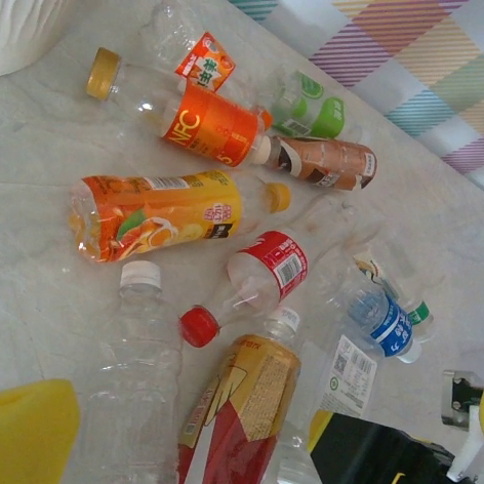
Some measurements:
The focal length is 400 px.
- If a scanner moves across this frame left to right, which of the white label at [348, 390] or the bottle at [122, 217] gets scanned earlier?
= the bottle
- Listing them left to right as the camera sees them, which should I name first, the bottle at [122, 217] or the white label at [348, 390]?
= the bottle
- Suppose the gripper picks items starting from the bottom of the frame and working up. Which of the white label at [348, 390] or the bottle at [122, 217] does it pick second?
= the bottle
